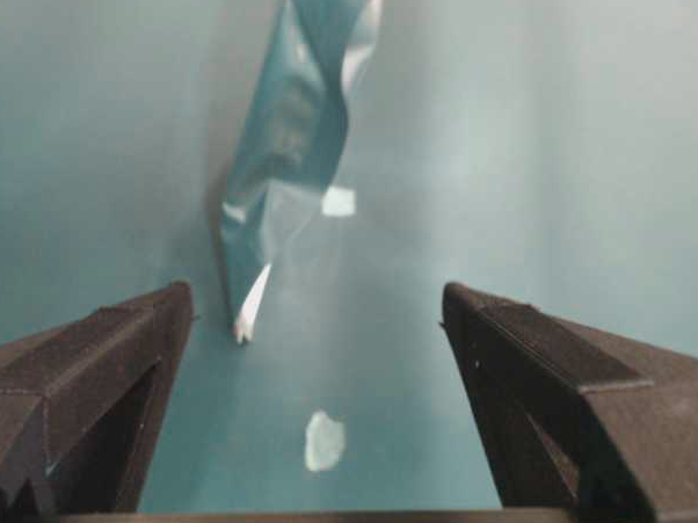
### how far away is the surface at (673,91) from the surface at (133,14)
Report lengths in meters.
0.230 m

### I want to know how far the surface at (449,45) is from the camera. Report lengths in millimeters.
315 mm

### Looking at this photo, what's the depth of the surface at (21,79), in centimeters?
26.7 cm

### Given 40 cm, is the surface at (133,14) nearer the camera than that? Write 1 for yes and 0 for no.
1

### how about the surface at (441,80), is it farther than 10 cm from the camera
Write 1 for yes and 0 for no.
1

